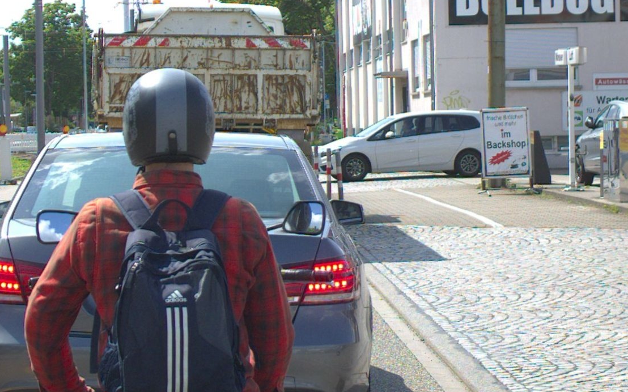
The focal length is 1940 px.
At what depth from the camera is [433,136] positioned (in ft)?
152

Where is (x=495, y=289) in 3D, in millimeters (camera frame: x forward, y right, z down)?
(17082, 1587, 811)

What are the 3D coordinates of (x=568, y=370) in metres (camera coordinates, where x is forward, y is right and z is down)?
(11.61, 1.51, 1.03)

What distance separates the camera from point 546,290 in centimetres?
1670

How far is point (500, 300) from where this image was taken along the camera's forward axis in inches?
625

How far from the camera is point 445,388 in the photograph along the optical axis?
11220 mm

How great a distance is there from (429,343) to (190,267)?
8.84 metres

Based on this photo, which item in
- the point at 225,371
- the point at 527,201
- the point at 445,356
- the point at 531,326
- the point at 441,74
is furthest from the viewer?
the point at 441,74

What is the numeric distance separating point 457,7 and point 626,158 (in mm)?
15755

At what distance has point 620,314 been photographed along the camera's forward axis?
14567 mm

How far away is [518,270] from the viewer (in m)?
18.6

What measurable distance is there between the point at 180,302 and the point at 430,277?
45.8 ft

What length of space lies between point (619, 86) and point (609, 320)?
36.4 meters

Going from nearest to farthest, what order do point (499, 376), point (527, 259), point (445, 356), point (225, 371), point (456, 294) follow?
1. point (225, 371)
2. point (499, 376)
3. point (445, 356)
4. point (456, 294)
5. point (527, 259)

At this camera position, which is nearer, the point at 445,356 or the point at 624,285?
the point at 445,356

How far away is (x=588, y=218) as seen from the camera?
85.7 ft

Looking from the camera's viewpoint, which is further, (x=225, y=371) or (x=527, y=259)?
(x=527, y=259)

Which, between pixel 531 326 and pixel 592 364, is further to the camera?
pixel 531 326

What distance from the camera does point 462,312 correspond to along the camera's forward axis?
1508 centimetres

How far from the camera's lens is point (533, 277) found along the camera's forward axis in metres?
17.9

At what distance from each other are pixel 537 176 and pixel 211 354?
30256mm

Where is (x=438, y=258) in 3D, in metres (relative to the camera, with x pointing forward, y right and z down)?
(20.65, 1.33, 0.66)

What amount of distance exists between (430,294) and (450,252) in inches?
189
